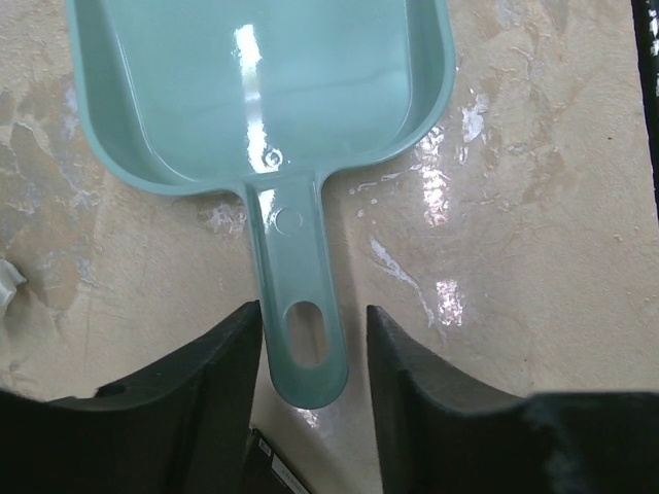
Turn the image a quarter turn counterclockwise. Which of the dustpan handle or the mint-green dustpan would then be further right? the dustpan handle
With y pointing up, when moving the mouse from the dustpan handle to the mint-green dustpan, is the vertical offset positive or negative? positive
